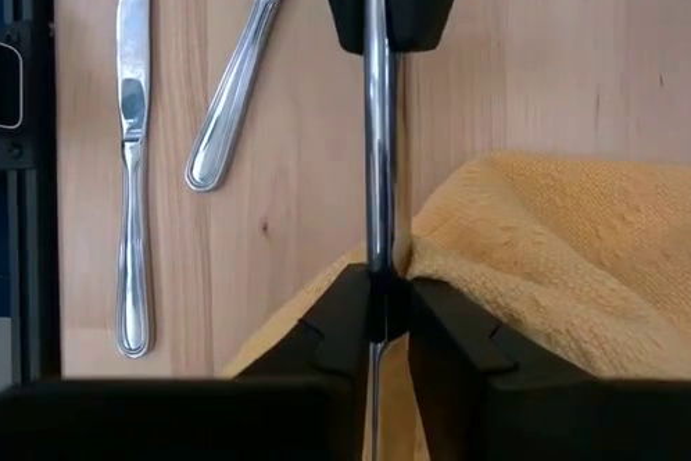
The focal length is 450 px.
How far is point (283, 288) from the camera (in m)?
0.214
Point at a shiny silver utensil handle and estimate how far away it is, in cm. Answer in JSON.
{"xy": [132, 300], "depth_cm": 22.9}
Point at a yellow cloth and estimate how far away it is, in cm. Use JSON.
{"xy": [622, 257], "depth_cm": 17.1}
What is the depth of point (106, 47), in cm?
23.5
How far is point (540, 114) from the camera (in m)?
0.187
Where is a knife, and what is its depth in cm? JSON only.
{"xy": [132, 14], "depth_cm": 22.8}
